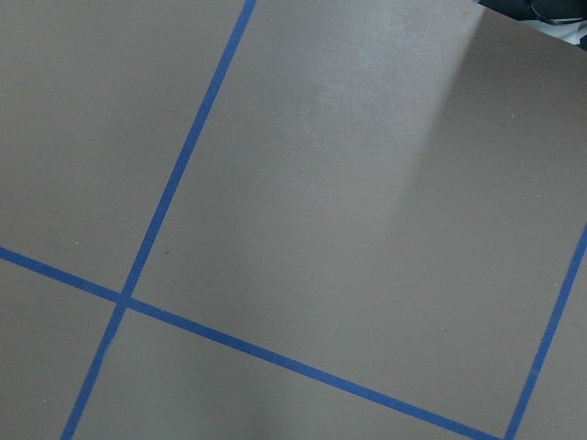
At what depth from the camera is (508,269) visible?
42.1 centimetres

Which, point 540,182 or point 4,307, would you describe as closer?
point 4,307

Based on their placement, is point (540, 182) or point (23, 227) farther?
point (540, 182)

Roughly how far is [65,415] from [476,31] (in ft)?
1.79

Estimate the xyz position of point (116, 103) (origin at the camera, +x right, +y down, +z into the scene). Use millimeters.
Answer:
(-168, -110, 403)

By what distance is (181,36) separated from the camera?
1.336 ft

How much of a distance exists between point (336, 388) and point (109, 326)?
8.83 inches

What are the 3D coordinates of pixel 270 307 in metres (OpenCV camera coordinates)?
(-0.023, 0.086, 0.408)

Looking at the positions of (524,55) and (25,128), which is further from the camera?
(524,55)

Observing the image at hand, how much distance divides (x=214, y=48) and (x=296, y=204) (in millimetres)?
171

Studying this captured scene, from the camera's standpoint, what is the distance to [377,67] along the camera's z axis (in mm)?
417

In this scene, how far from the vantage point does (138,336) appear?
401 millimetres

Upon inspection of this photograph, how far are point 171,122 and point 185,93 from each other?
3.1 cm

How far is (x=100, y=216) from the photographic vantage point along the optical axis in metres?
0.40

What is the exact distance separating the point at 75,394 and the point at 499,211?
446mm

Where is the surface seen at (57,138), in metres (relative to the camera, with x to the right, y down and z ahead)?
(-0.223, -0.075, 0.399)

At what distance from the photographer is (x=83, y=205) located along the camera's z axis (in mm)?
400

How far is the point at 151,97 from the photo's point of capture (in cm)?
40.5

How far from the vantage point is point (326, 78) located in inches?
16.31

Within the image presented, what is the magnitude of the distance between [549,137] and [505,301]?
170 millimetres

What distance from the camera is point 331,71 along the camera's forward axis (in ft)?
1.36
